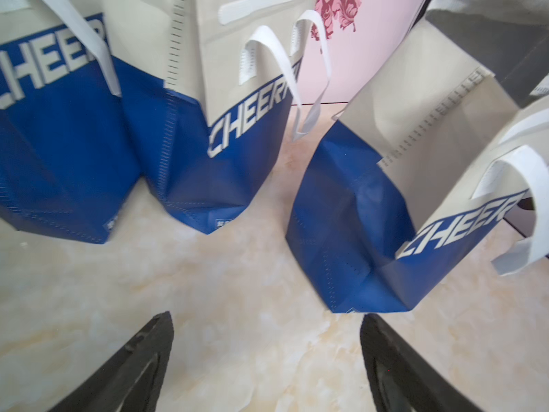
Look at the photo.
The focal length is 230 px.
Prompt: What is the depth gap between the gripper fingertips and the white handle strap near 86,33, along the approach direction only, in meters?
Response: The white handle strap near 86,33 is 0.163 m ahead.

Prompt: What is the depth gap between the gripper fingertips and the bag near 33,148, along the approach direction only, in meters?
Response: The bag near 33,148 is 0.115 m ahead.

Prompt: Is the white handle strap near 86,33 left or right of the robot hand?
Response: Left, I think.

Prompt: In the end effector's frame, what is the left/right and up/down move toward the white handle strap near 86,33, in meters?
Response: You'd move 0.146 m to the left and 0.116 m up.

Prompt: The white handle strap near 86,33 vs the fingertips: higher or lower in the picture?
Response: In the picture, the white handle strap near 86,33 appears higher than the fingertips.

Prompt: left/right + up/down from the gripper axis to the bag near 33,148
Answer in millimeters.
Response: To center the bag near 33,148 on the tool axis, the gripper moves 180 mm to the left and 39 mm up.

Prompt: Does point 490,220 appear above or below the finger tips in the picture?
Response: Point 490,220 appears above the finger tips in the picture.

